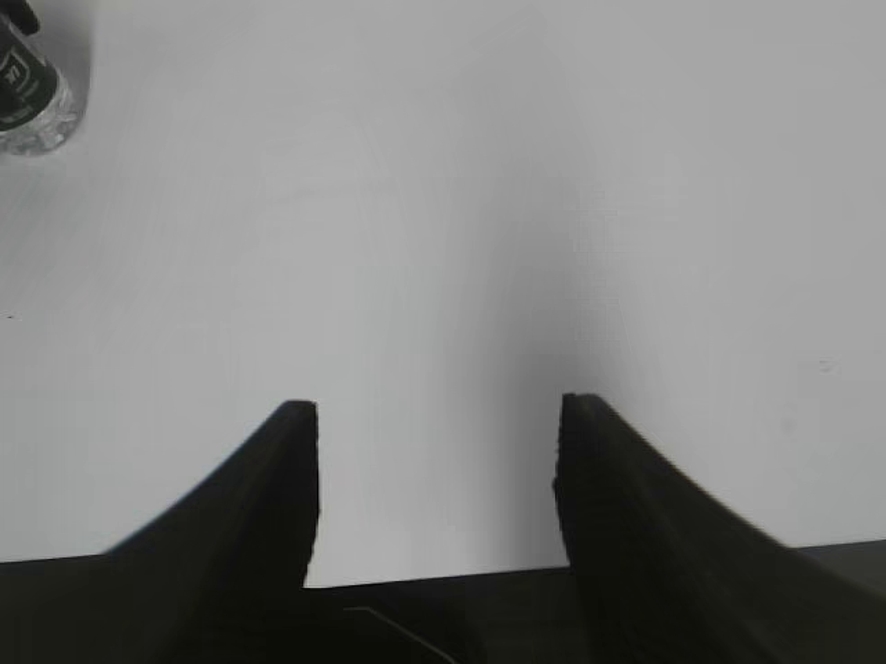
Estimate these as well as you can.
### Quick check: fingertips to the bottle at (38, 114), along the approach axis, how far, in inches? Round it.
Looks like 12 inches.

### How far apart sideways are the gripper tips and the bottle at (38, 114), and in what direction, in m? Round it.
Estimate: 0.21 meters to the left.

